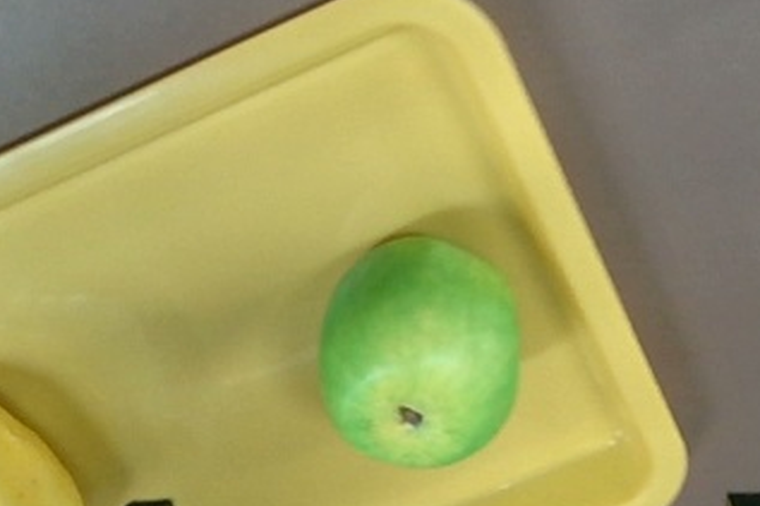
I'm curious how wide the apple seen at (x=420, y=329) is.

7.1 cm

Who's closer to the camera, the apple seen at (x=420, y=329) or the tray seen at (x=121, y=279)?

The apple

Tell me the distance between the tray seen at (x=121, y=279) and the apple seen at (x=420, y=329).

13.7 cm

